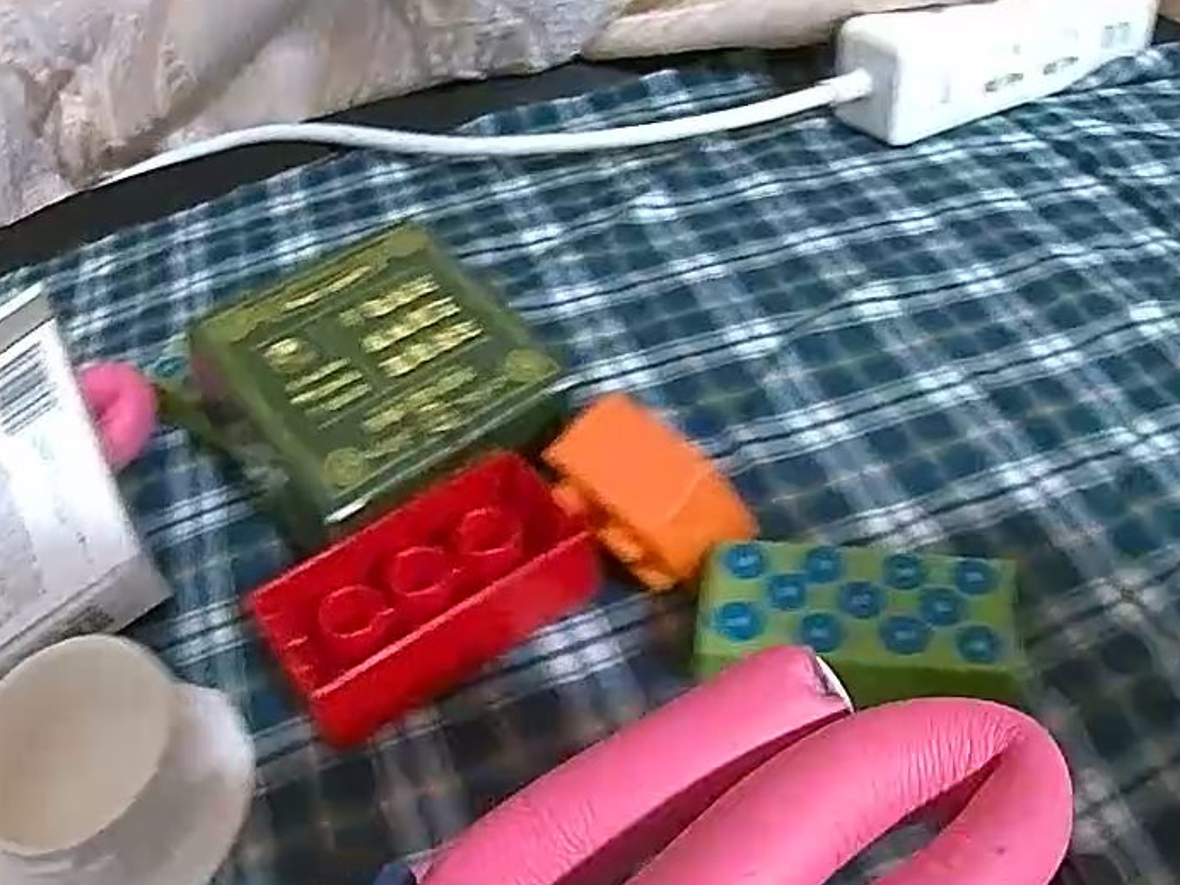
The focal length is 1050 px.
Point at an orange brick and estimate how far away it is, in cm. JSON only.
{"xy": [646, 489], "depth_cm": 20.0}
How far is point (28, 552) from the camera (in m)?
0.194
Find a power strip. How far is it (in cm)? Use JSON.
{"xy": [996, 62], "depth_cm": 36.8}
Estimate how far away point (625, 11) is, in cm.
37.3
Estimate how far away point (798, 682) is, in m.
0.124
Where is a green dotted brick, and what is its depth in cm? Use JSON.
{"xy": [859, 609], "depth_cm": 20.2}
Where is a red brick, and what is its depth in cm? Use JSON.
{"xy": [424, 600], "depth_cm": 19.6}
